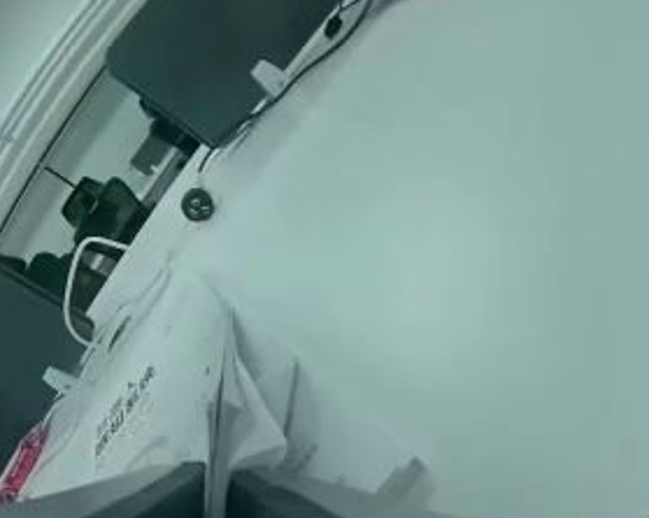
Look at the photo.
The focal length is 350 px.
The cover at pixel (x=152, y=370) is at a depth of 23.1 cm.
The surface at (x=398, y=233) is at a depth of 16.7 cm.
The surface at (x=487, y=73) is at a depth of 18.6 cm.
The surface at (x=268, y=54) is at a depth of 53.5 cm.
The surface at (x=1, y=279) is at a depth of 40.4 cm.
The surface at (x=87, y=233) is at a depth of 190.8 cm.
